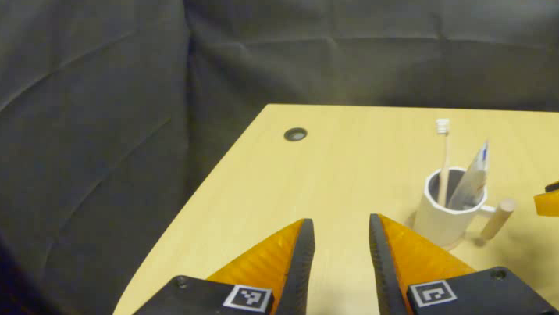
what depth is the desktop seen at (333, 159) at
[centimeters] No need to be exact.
55 cm.

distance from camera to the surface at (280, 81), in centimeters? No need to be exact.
80 cm.

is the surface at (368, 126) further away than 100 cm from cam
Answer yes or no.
No.

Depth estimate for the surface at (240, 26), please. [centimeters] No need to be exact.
73 cm.

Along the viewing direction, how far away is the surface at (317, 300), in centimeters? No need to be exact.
31 cm.

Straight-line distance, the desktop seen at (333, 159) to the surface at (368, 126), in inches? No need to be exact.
6 in.

